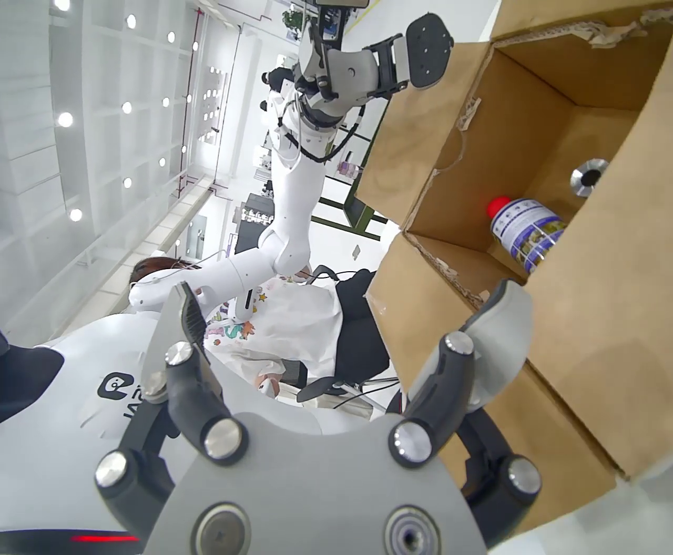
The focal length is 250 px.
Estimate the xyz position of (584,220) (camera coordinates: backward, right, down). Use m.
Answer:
(-0.148, 0.167, -0.033)

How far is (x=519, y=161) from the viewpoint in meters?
0.32

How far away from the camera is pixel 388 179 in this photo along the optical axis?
1.196ft

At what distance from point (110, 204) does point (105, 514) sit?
6.43 metres

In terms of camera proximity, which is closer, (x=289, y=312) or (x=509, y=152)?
(x=509, y=152)

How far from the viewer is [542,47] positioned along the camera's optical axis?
204 mm

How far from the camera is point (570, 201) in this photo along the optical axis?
0.28 m

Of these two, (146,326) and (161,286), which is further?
(161,286)

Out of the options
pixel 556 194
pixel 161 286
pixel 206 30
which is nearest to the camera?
pixel 556 194

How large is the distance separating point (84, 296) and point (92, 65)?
397.6 centimetres

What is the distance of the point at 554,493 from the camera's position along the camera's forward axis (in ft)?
0.42

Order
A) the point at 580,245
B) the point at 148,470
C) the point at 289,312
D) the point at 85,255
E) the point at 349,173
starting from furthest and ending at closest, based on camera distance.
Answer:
the point at 85,255 → the point at 349,173 → the point at 289,312 → the point at 580,245 → the point at 148,470

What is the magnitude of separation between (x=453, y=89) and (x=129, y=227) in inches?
267.86

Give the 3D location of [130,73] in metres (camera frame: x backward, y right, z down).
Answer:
(-4.342, -3.619, -3.679)

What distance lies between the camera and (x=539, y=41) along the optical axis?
19.9 centimetres

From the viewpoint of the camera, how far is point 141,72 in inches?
179.46

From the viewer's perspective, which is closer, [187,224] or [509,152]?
[509,152]

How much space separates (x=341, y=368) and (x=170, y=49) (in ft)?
24.10

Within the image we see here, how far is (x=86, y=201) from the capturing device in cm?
435.7

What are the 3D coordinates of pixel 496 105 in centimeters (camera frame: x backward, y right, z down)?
(-28.3, 20.6, -20.0)

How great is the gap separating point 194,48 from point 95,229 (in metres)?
4.66

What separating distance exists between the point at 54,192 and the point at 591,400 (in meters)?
5.93

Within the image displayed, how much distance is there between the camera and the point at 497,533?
5.3 cm
